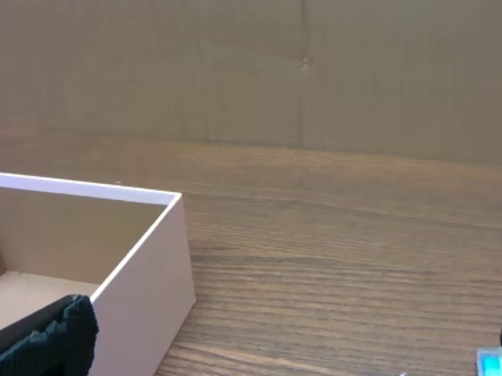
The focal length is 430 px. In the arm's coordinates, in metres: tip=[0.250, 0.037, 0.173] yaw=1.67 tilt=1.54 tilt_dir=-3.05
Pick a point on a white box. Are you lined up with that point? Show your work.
White box: pixel (3, 242)
Where the gripper would land, going straight down: below the picture
Gap right in the picture: about -0.257 m
Gap up in the picture: about 0.238 m
Picture right, in the arm's axes = (cos(yaw), sin(yaw)) = (cos(1.67), sin(1.67)) = (-0.099, 0.995)
Picture up, in the arm's axes = (-sin(yaw), cos(yaw)) = (-0.995, -0.099)
Move = gap right * picture right + gap up * picture up = -0.257 * (-0.099, 0.995) + 0.238 * (-0.995, -0.099) = (-0.211, -0.279) m
New position = tip + move = (0.250, 0.037) + (-0.211, -0.279) = (0.039, -0.242) m
Length of the move = sqrt((-0.211)^2 + (-0.279)^2) = 0.350 m
Lined up (within 0.02 m)? 0.350 >= 0.02, so no
